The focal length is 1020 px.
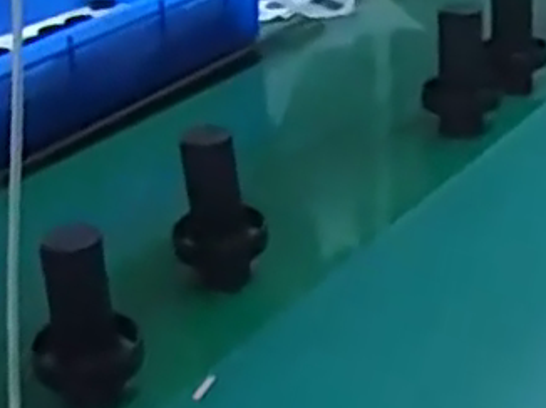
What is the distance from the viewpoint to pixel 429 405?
0.85m

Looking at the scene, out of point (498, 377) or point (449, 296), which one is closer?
point (498, 377)

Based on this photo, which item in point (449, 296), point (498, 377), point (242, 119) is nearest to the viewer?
point (498, 377)

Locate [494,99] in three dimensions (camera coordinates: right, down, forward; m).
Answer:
(0.285, -0.137, 1.365)

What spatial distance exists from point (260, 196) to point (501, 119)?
19.77 inches

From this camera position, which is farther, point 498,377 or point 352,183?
point 352,183

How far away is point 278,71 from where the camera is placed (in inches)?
69.27

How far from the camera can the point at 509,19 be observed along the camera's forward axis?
1.43 metres

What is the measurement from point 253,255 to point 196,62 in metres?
0.62

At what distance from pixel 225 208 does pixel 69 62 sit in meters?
0.44

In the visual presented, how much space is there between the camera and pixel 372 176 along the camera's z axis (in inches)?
80.91

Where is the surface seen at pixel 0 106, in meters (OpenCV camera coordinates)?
(-0.365, -0.131, 1.329)

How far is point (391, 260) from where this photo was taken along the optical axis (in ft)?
3.39

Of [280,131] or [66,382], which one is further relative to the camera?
[280,131]

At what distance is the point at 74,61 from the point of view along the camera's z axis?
4.500ft

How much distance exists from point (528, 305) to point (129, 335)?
0.38m

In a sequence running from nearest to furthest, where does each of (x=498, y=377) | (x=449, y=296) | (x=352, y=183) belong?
(x=498, y=377)
(x=449, y=296)
(x=352, y=183)

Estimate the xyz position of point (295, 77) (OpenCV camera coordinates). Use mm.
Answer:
(39, -222, 1792)

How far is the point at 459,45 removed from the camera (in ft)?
4.40

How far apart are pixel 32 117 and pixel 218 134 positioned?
1.296 ft

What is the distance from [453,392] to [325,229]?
1.09m

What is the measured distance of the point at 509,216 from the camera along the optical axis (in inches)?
46.40

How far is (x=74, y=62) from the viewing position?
1.37m
